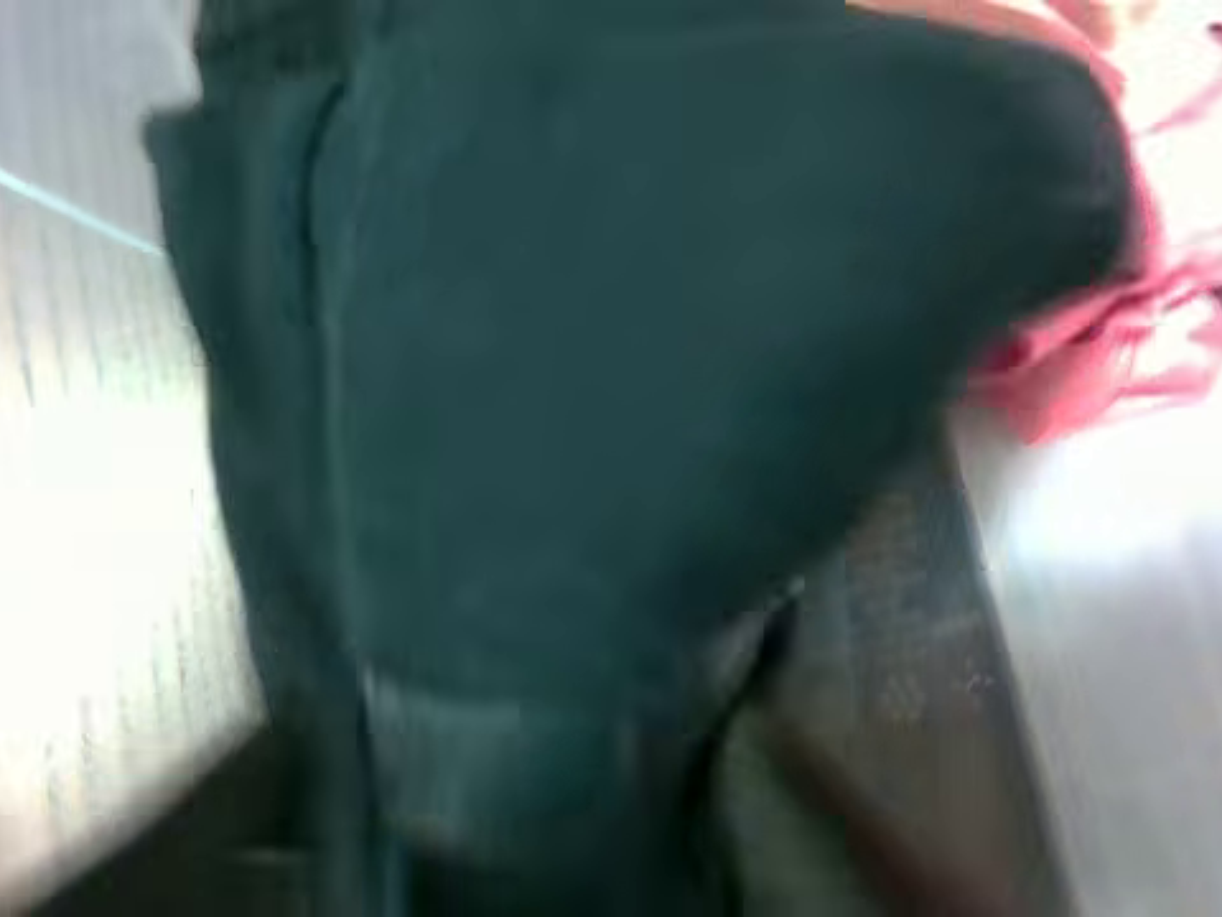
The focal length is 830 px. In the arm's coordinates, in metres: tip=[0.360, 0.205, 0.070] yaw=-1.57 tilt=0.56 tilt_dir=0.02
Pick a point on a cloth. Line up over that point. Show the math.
Cloth: pixel (1207, 255)
Where the gripper would land: (510, 758)
Offset right in the image ≈ 0.113 m
Offset up in the image ≈ 0.073 m
Image right, in the arm's axes = (cos(yaw), sin(yaw)) = (cos(-1.57), sin(-1.57)) = (0.001, -1.000)
Image up, in the arm's axes = (-sin(yaw), cos(yaw)) = (1.000, 0.001)
Move = offset right × image right + offset up × image up = 0.113 × (0.001, -1.000) + 0.073 × (1.000, 0.001) = (0.073, -0.113) m
Target = tip + move = (0.360, 0.205) + (0.073, -0.113) = (0.433, 0.092) m
Distance to move = √(0.073² + (-0.113)²) = 0.135 m
Lined up to begin with (within 0.02 m)? 0.135 ≥ 0.02, so no
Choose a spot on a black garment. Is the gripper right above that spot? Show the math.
Black garment: pixel (528, 480)
Where the gripper would land: (510, 758)
Offset right in the image ≈ 0.002 m
Offset up in the image ≈ 0.031 m
Image right, in the arm's axes = (cos(yaw), sin(yaw)) = (cos(-1.57), sin(-1.57)) = (0.001, -1.000)
Image up, in the arm's axes = (-sin(yaw), cos(yaw)) = (1.000, 0.001)
Move = offset right × image right + offset up × image up = 0.002 × (0.001, -1.000) + 0.031 × (1.000, 0.001) = (0.031, -0.002) m
Target = tip + move = (0.360, 0.205) + (0.031, -0.002) = (0.391, 0.203) m
Distance to move = √(0.031² + (-0.002)²) = 0.031 m
Lined up (within 0.02 m)? 0.031 ≥ 0.02, so no
